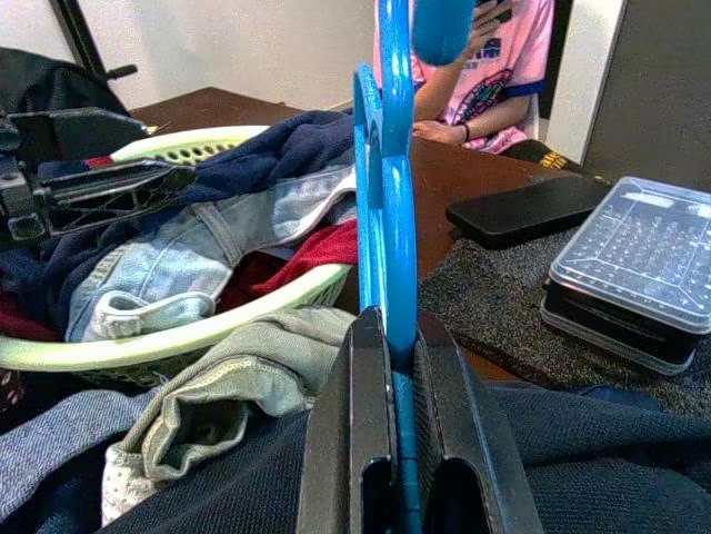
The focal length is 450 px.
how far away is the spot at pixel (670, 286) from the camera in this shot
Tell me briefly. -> The spot at pixel (670, 286) lies at roughly 248 millimeters from the camera.
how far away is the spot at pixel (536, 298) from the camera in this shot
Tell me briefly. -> The spot at pixel (536, 298) lies at roughly 308 millimeters from the camera.
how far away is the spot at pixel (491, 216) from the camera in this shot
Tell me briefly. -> The spot at pixel (491, 216) lies at roughly 380 millimeters from the camera.
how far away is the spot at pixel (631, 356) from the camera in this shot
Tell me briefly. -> The spot at pixel (631, 356) lies at roughly 257 millimeters from the camera.
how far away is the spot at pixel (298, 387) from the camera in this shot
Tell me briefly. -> The spot at pixel (298, 387) lies at roughly 170 millimeters from the camera.
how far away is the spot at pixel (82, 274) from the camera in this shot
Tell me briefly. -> The spot at pixel (82, 274) lies at roughly 227 millimeters from the camera.
